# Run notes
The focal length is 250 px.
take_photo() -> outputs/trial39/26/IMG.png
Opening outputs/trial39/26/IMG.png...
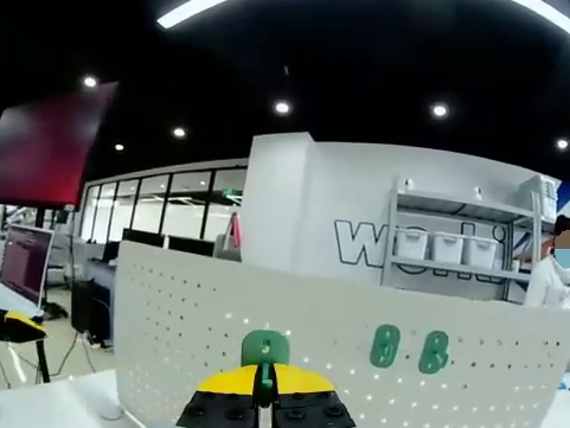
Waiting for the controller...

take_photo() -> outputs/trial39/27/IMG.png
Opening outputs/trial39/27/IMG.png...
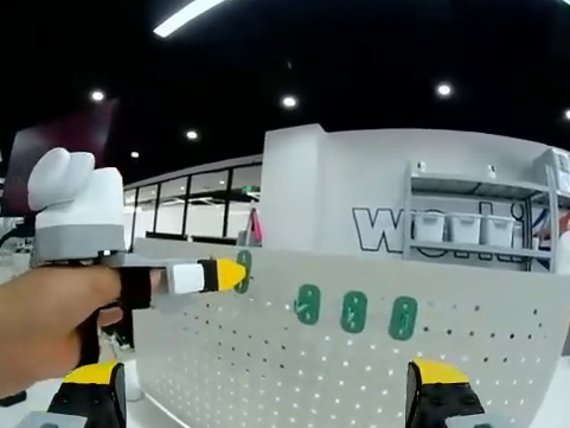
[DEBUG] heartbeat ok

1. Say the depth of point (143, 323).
around 411 millimetres
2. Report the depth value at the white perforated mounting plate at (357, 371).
around 220 millimetres
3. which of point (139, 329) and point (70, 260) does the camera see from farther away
point (139, 329)
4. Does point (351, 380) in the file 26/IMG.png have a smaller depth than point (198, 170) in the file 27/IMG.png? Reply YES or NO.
YES
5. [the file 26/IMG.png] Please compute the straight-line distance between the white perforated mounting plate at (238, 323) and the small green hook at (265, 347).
around 168 millimetres
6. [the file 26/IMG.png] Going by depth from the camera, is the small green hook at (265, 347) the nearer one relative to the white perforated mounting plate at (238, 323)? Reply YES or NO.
YES
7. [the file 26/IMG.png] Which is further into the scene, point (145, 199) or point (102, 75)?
point (145, 199)
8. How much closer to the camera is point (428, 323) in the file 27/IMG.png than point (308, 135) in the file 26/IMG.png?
2679 millimetres
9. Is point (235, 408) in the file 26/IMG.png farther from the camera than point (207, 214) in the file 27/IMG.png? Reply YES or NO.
NO
